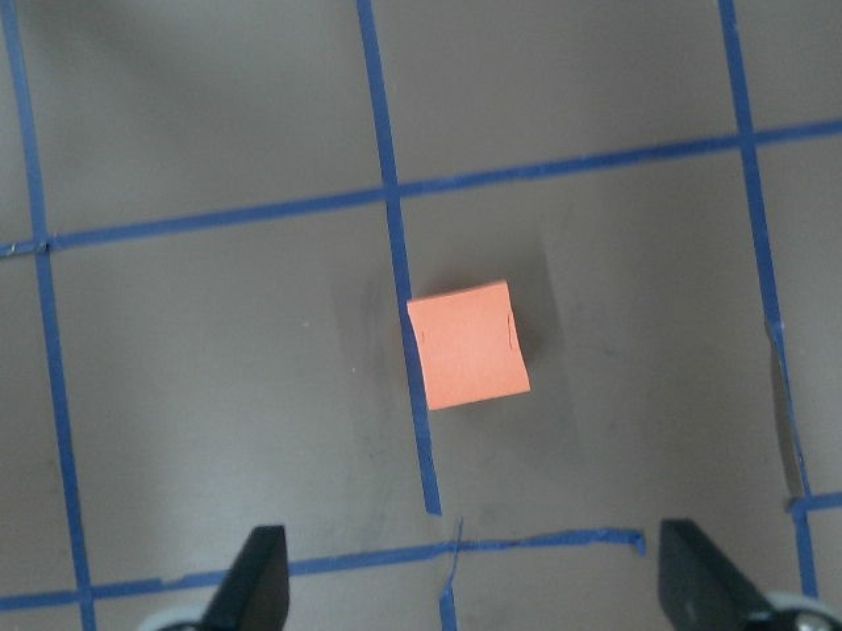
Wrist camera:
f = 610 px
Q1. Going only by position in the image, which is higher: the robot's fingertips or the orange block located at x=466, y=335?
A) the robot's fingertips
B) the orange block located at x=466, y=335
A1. B

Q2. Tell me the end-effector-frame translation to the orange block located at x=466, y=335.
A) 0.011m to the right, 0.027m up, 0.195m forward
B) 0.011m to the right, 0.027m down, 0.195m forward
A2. A

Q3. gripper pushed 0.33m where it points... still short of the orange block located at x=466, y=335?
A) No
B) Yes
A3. A

